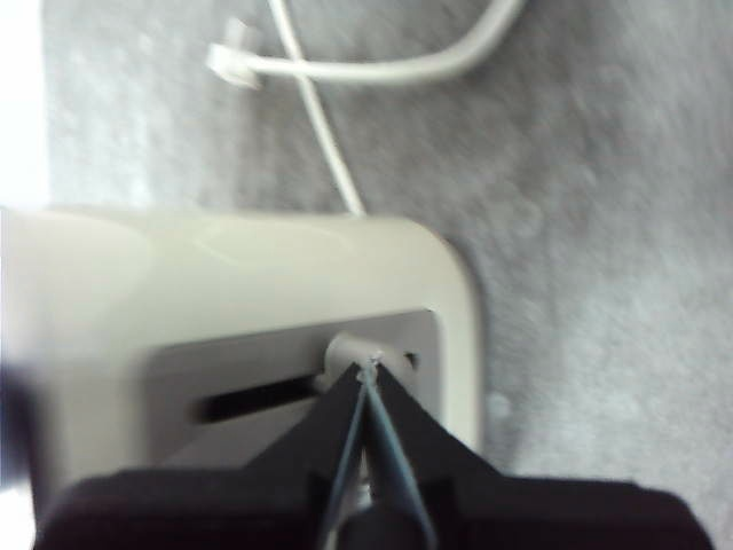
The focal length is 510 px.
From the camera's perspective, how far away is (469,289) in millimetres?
210

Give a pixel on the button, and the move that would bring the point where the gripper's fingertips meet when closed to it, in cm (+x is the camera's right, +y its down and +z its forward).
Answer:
(341, 346), offset (-1.0, -0.4, 1.9)

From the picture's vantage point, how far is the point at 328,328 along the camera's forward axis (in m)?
0.157

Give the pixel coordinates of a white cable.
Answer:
(332, 149)

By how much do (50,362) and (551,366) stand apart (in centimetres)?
17.2

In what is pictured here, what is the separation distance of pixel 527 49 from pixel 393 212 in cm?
9.9

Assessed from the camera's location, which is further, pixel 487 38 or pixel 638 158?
pixel 487 38

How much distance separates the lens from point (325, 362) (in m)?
0.154

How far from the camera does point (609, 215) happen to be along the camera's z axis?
18.8cm

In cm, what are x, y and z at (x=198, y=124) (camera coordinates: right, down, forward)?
(-14.9, -12.6, 43.8)

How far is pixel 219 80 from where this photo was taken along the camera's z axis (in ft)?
1.326

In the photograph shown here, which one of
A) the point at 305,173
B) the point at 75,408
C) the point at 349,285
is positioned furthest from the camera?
the point at 305,173

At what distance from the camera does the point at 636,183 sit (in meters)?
0.181

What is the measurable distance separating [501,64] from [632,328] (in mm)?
118

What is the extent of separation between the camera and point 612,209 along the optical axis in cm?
18.7

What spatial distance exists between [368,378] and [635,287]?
11.6 centimetres

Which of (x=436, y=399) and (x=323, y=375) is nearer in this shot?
(x=323, y=375)

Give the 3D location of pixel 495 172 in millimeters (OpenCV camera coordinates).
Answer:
(51, -43, 222)

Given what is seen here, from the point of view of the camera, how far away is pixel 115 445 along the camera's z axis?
116 mm
